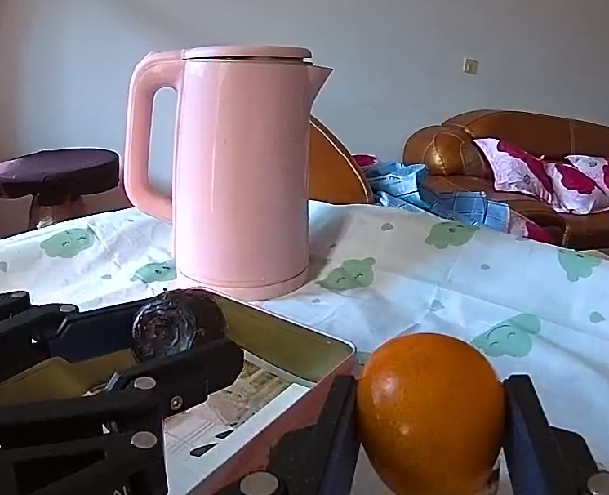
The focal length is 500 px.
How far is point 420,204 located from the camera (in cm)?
146.1

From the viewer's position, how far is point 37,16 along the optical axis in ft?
6.666

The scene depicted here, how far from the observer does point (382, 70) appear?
8.731 feet

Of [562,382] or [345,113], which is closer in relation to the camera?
[562,382]

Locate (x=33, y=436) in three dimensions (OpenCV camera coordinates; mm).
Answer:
(-77, 49, 116)

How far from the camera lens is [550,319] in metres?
0.399

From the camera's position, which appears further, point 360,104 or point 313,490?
point 360,104

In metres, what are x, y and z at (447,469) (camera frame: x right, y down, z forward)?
(0.027, 0.045, 0.090)

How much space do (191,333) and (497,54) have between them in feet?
10.406

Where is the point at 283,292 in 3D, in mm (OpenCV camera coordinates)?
(-20, 42, 480)

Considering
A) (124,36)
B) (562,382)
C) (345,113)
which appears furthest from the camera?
(345,113)

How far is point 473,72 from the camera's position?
2.817 m

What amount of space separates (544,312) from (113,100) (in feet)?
7.749

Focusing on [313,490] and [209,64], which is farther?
[209,64]

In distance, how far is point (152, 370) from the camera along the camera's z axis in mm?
152

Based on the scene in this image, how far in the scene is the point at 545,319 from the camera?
400 mm

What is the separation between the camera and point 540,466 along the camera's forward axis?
0.246 ft

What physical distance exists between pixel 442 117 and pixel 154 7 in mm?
1766

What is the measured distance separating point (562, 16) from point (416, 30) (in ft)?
3.846

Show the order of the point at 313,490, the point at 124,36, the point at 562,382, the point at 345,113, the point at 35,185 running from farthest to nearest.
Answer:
1. the point at 345,113
2. the point at 124,36
3. the point at 35,185
4. the point at 562,382
5. the point at 313,490

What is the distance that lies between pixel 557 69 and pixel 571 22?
38.0cm

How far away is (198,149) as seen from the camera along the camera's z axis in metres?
0.447

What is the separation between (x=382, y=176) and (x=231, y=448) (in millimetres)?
1379
